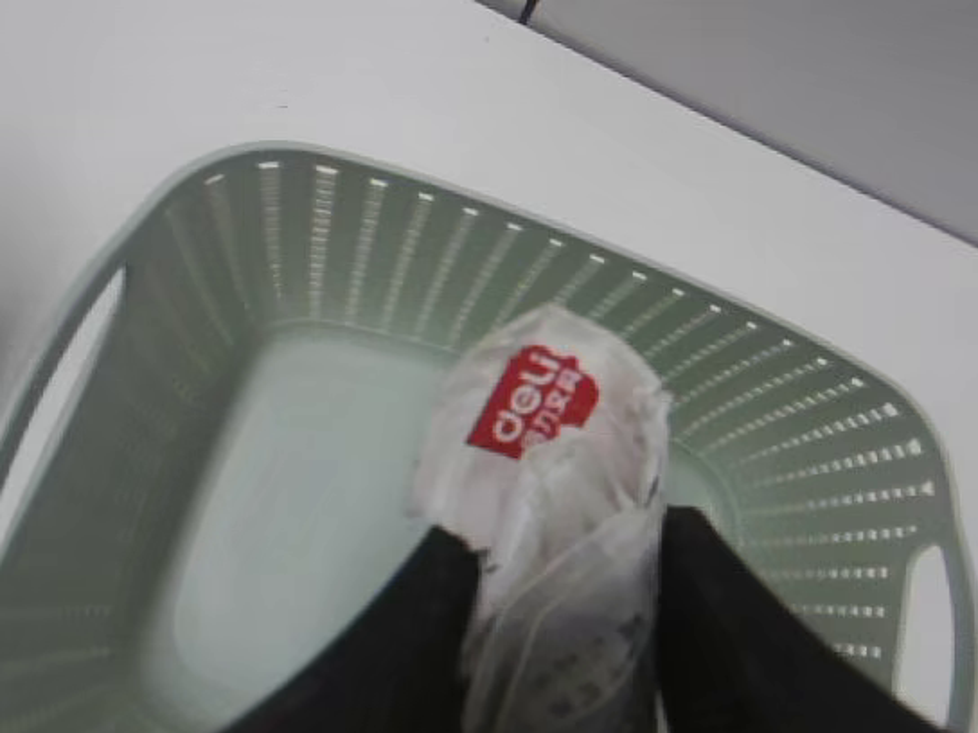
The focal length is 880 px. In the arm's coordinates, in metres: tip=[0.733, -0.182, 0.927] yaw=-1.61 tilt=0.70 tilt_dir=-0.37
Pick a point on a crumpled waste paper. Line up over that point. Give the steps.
Crumpled waste paper: at (547, 451)
Spot straight below the gripper: (572, 583)
Gap right in the image: about -0.008 m
Gap up in the image: about 0.016 m
Image right, in the arm's axes = (cos(yaw), sin(yaw)) = (cos(-1.61), sin(-1.61)) = (-0.039, -0.999)
Image up, in the arm's axes = (-sin(yaw), cos(yaw)) = (0.999, -0.039)
Move = gap right * image right + gap up * image up = -0.008 * (-0.039, -0.999) + 0.016 * (0.999, -0.039) = (0.016, 0.007) m
Target = tip + move = (0.733, -0.182) + (0.016, 0.007) = (0.749, -0.175) m
Length of the move = sqrt(0.016^2 + 0.007^2) = 0.017 m
Lined up before the move (within 0.02 m)? 0.017 < 0.02, so yes
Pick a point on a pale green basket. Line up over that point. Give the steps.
Pale green basket: at (342, 225)
Spot straight below the gripper: (572, 583)
Gap right in the image: about -0.031 m
Gap up in the image: about 0.088 m
Image right, in the arm's axes = (cos(yaw), sin(yaw)) = (cos(-1.61), sin(-1.61)) = (-0.039, -0.999)
Image up, in the arm's axes = (-sin(yaw), cos(yaw)) = (0.999, -0.039)
Move = gap right * image right + gap up * image up = -0.031 * (-0.039, -0.999) + 0.088 * (0.999, -0.039) = (0.089, 0.028) m
Target = tip + move = (0.733, -0.182) + (0.089, 0.028) = (0.822, -0.154) m
Length of the move = sqrt(0.089^2 + 0.028^2) = 0.093 m
Lined up before the move (within 0.02 m)? 0.093 >= 0.02, so no
